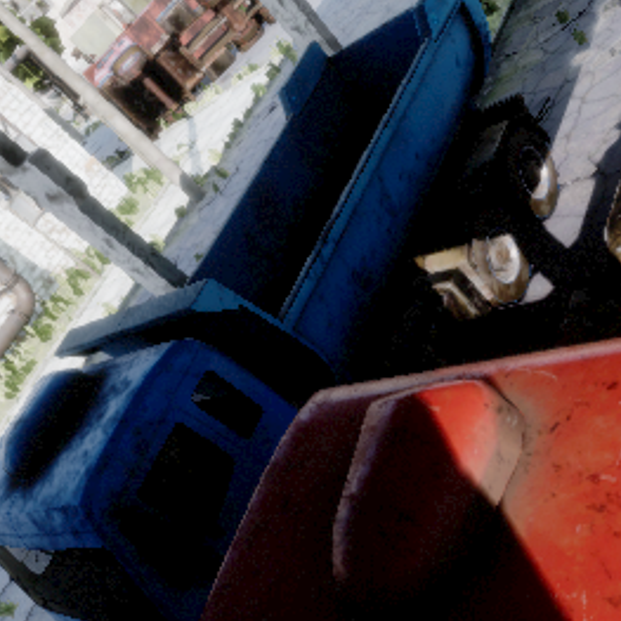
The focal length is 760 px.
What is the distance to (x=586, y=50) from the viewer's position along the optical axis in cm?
1337

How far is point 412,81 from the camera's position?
916 cm

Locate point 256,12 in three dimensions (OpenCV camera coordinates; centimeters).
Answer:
(-173, -1192, 3488)

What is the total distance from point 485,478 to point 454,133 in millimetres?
8566

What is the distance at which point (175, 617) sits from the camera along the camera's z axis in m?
5.99

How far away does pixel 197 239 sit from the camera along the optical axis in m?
22.4

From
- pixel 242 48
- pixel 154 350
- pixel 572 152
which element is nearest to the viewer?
pixel 154 350

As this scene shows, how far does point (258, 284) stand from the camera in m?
10.4

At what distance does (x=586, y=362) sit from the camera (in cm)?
300

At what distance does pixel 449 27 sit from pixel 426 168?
1851 mm

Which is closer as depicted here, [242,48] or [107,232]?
[107,232]

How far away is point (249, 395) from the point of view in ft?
22.5

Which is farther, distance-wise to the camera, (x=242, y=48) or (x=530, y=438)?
(x=242, y=48)

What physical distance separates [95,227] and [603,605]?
10.5 metres

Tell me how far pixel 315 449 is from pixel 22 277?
26.6 m

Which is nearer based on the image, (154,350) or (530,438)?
(530,438)

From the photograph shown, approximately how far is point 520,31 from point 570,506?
49.4 ft

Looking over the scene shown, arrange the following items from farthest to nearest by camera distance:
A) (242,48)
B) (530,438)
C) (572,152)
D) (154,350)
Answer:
(242,48)
(572,152)
(154,350)
(530,438)

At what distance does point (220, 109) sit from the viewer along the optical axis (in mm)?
31097

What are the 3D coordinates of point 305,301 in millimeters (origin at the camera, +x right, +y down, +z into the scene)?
(19, -42, 7530)

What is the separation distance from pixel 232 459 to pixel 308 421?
2536 millimetres

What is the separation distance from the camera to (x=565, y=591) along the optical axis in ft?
7.58

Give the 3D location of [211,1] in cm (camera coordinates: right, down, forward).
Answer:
(-336, -1174, 3354)
